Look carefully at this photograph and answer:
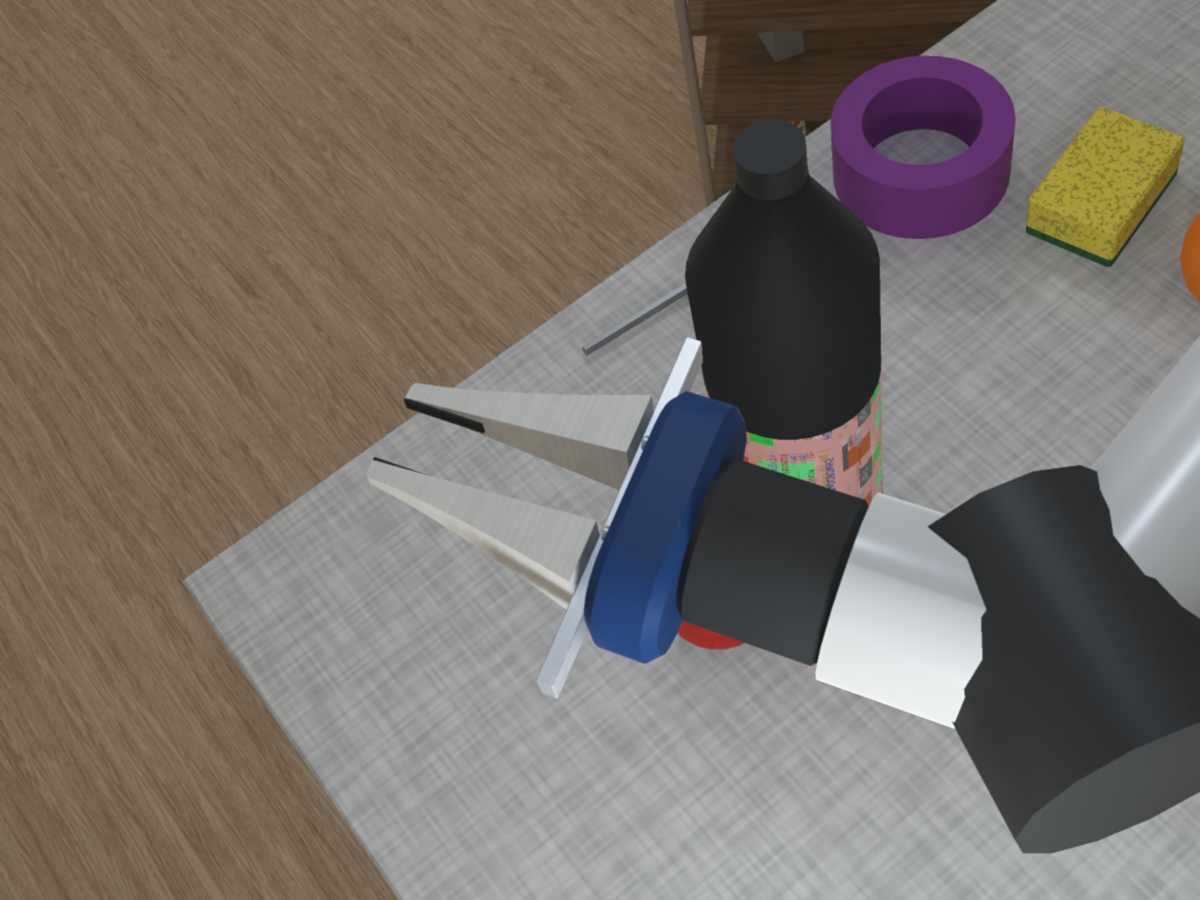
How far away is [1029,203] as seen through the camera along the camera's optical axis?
3.033ft

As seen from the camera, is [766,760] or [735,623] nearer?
[735,623]

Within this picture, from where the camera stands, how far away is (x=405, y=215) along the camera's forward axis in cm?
229.1

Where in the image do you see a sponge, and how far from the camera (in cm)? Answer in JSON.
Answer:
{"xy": [1104, 186], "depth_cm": 91.5}

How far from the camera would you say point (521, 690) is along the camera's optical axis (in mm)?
838

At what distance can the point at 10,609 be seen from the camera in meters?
2.026

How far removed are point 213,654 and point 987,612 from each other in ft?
5.376

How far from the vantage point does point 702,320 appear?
668mm

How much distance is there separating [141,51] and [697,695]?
2149mm

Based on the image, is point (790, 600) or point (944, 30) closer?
point (790, 600)

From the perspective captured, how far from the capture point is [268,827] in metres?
1.795

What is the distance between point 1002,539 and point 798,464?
0.971ft

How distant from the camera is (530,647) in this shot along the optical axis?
85.2cm

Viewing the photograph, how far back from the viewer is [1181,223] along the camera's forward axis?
0.932 metres

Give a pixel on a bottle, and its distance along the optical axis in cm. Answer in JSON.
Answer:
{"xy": [792, 317], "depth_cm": 64.2}

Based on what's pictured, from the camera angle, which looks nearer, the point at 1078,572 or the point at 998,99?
the point at 1078,572

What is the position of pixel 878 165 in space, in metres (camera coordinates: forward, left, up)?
(0.936, -0.176, 0.179)

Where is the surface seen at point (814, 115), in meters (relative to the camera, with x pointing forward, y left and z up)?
(2.026, -0.293, 0.457)

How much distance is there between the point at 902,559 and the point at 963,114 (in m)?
0.609
